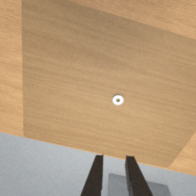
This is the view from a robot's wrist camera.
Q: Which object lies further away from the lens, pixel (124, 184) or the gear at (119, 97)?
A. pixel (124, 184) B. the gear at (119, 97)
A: A
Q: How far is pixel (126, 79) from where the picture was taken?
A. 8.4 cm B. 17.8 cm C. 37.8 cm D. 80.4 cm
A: C
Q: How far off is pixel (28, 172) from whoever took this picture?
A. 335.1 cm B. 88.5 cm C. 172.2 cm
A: C
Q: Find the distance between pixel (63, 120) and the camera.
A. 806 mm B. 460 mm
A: B
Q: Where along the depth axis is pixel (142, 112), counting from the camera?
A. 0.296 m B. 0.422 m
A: B
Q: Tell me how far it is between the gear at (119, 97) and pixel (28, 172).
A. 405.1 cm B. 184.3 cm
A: B
